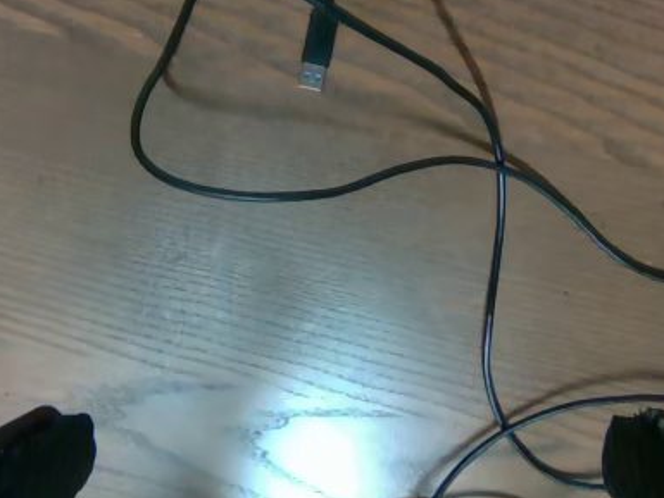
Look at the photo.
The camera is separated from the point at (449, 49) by 11.8 inches.
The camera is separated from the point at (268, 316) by 13.3 inches.
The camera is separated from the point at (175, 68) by 11.9 inches.
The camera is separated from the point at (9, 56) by 11.9 inches.
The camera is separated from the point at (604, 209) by 12.6 inches.
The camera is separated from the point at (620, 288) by 13.1 inches.
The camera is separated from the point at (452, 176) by 12.5 inches.
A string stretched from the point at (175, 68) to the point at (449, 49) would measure 5.8 inches.
